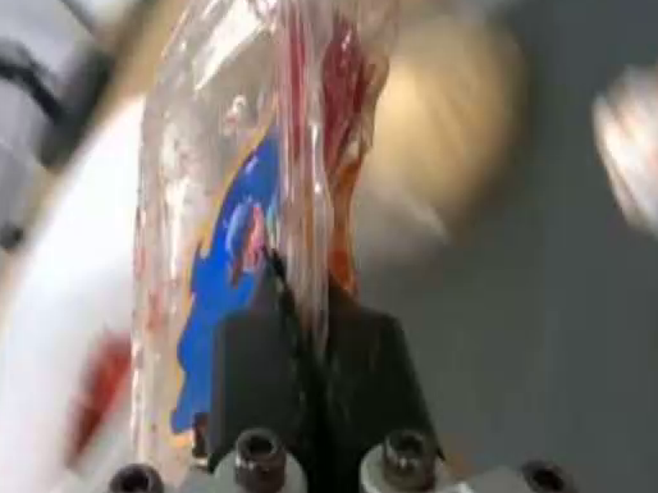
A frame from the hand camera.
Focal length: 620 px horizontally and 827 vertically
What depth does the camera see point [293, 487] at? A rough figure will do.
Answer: 4 in
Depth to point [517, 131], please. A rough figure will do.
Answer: 14 in
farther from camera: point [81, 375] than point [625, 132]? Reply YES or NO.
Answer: YES
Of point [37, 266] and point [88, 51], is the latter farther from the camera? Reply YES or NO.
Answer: YES
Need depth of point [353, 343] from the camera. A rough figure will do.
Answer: 5 in
